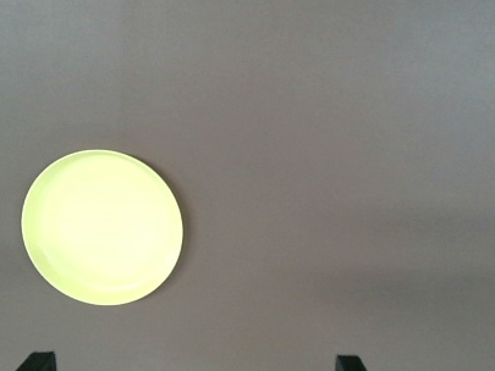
- sensor-to-yellow plate distance: 552 mm
- the yellow plate - width: 185 mm
